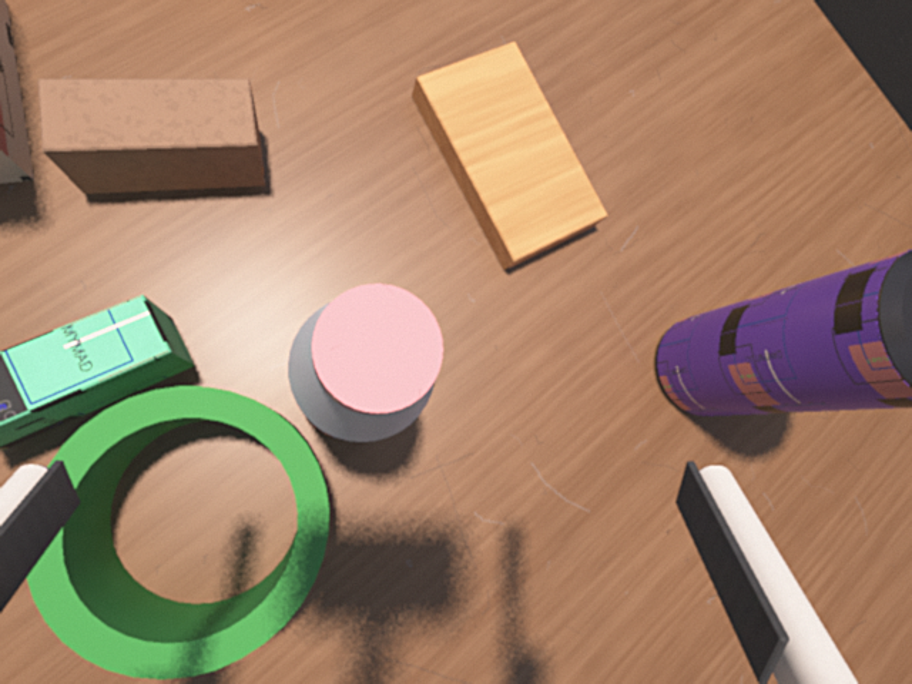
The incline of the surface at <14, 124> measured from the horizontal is 90°.
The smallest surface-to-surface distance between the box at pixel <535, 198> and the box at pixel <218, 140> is 78 millimetres.
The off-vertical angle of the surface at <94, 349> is 90°.
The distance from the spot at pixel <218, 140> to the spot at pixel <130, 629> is 183 millimetres.
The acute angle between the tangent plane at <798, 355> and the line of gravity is 0°.
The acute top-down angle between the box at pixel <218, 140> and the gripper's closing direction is 9°.
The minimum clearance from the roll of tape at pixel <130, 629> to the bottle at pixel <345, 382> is 6 millimetres.
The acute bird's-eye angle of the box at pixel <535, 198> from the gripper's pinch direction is 61°.
